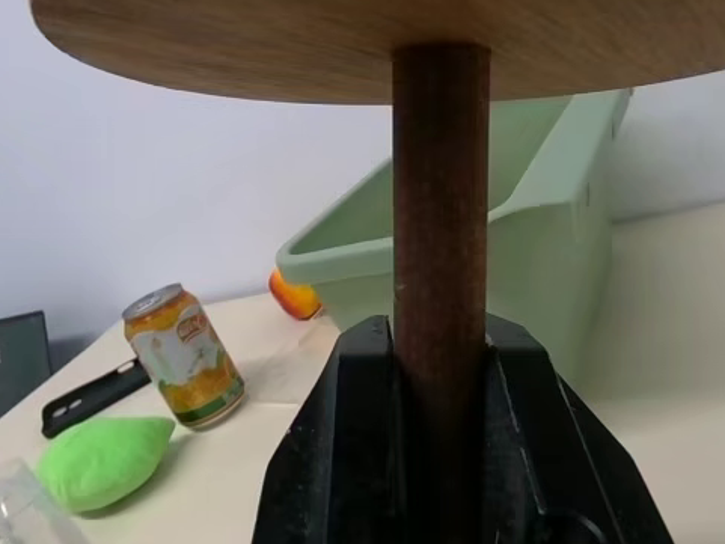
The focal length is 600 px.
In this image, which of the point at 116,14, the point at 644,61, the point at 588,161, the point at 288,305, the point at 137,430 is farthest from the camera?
the point at 288,305

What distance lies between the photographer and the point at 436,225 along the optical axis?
7.5cm

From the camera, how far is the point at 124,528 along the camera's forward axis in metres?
0.413

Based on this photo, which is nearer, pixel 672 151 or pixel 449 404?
pixel 449 404

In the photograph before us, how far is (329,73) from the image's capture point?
8.9 centimetres

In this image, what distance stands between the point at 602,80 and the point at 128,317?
436mm

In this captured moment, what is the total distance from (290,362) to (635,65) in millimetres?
484

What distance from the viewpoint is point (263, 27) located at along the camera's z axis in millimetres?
68

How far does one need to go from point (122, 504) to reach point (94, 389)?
0.803 feet

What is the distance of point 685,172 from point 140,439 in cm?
48.9

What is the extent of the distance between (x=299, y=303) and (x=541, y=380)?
1.739 ft

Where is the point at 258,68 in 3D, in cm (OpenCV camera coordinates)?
(-1.5, -3.0, 8.7)

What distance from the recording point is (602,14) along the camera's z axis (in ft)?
0.215

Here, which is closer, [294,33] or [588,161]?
[294,33]

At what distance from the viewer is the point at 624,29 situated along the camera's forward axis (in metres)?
0.071

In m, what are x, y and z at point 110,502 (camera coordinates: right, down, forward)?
(-0.183, 0.168, 0.427)

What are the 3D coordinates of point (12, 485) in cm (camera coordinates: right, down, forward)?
(-17.3, 10.6, 29.0)

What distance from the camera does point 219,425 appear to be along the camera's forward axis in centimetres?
49.1

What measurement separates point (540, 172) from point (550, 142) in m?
0.044

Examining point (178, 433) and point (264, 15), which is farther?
point (178, 433)

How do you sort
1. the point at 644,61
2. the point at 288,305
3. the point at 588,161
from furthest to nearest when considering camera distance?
the point at 288,305 > the point at 588,161 > the point at 644,61

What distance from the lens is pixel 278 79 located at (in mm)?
93

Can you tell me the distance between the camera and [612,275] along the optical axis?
0.457 meters
